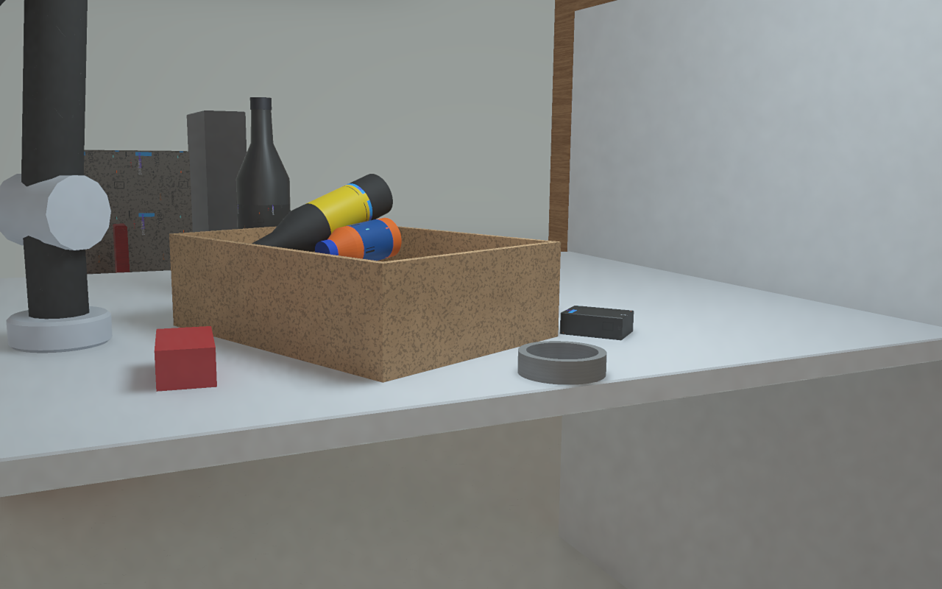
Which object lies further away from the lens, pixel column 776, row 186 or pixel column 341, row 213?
pixel column 776, row 186
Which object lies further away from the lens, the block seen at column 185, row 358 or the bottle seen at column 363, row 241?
the bottle
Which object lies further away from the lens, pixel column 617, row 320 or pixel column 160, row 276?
pixel column 160, row 276
